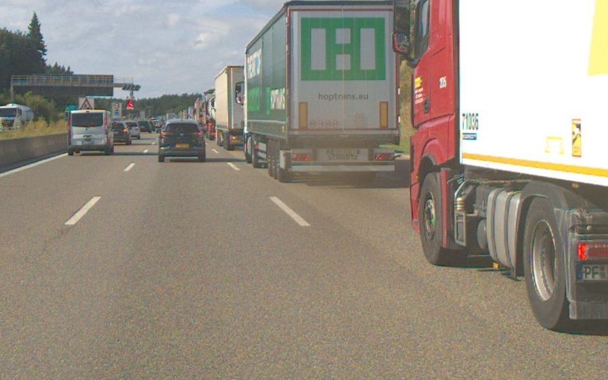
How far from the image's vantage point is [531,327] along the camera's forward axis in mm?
8535

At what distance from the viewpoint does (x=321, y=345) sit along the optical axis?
25.2 ft

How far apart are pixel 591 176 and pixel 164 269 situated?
5.12 meters

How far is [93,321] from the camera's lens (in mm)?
8373

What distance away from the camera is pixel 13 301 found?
929 cm

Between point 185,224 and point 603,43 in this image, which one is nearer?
point 603,43

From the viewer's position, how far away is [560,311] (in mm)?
8294

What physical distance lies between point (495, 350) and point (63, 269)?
17.2 feet

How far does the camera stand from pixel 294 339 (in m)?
7.86

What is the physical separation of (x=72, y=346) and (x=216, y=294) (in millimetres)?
2405

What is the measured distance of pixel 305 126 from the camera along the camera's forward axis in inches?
963

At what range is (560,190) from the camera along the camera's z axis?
27.1 feet

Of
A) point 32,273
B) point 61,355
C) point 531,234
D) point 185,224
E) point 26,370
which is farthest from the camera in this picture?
point 185,224

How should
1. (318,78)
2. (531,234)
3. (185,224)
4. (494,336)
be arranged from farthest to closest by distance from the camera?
(318,78)
(185,224)
(531,234)
(494,336)

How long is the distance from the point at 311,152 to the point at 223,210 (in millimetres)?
6006

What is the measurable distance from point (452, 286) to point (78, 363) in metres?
4.54

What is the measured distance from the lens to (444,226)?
1180cm

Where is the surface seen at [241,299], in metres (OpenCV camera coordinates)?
(-0.54, 0.89, 9.43)

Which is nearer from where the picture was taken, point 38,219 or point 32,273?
point 32,273

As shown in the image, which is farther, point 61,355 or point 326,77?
point 326,77

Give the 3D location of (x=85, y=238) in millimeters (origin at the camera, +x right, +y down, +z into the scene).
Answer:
(-2879, 618, 14289)

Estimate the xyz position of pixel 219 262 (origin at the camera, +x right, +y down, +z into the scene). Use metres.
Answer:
(-0.92, 0.75, 11.88)

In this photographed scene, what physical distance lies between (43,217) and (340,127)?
8.88 m
